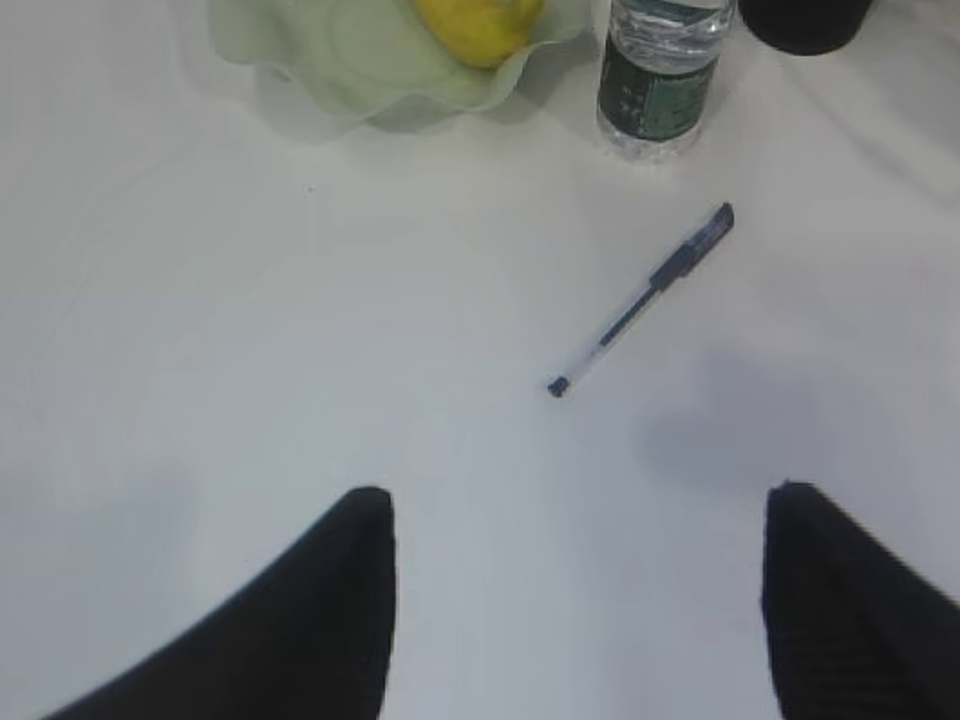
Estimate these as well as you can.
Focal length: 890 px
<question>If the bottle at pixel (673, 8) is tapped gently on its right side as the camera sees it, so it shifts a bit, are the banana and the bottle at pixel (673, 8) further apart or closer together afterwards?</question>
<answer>Closer together</answer>
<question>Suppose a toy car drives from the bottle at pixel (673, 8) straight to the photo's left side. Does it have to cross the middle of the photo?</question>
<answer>Yes</answer>
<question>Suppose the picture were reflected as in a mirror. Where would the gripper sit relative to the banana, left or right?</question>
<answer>Left</answer>
